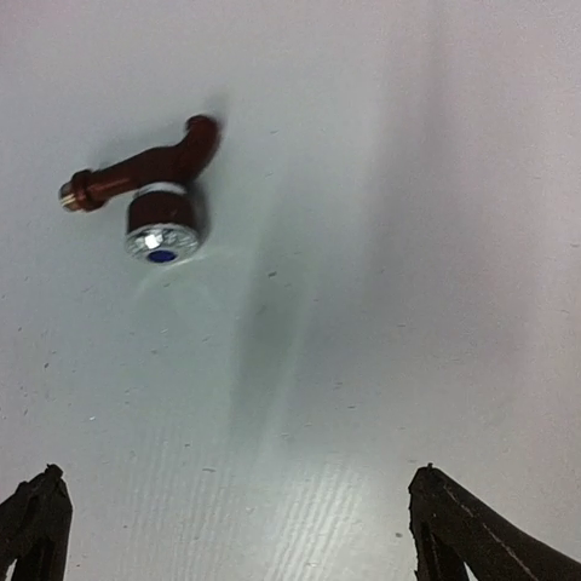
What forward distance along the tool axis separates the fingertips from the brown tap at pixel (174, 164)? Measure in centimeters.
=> 17.2
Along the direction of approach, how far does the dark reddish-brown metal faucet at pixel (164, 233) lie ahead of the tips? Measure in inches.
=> 5.3
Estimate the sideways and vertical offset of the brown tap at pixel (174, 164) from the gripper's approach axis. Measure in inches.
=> left: 1.4 / up: 2.0
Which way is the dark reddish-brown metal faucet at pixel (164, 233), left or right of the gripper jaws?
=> left
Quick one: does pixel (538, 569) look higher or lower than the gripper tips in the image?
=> lower
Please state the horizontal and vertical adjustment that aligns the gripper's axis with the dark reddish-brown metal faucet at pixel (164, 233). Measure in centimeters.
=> left: 3.8 / up: 2.2
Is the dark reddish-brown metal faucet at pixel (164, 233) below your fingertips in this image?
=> no
